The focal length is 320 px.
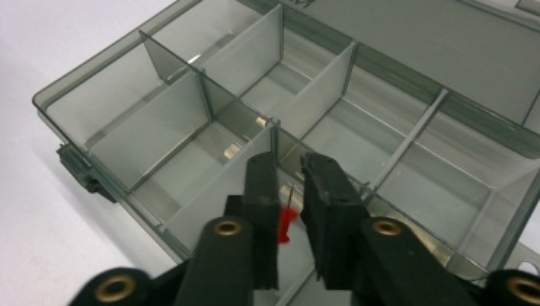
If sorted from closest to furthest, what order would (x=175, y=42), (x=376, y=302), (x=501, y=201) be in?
(x=376, y=302), (x=501, y=201), (x=175, y=42)

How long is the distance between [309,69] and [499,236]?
5.37 inches

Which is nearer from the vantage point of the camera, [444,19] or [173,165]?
[173,165]

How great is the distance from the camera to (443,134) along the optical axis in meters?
0.179

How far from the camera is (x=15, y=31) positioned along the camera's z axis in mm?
234

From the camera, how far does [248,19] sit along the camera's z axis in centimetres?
21.1

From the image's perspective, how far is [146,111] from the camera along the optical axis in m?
0.142

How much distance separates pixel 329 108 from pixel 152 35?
0.110 m

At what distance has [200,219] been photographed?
130mm

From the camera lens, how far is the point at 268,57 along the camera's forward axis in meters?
0.196

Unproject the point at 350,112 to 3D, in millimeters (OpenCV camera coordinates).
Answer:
(47, -24, 188)

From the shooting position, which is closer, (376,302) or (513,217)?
(376,302)

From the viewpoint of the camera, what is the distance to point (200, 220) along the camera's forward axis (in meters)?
0.130

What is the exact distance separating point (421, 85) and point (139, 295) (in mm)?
146

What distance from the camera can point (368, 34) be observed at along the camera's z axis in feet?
0.724

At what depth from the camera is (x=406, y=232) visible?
6.6 cm

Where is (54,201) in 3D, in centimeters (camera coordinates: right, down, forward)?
(-11.5, 2.6, 16.4)

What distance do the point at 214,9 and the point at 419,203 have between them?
165 mm

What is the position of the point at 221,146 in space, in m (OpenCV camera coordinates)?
(-0.027, -0.004, 0.179)

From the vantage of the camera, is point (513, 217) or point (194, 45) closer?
point (513, 217)

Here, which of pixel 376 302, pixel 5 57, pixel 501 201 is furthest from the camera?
pixel 5 57

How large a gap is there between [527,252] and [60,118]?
20.8cm

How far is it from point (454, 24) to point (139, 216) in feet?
0.779
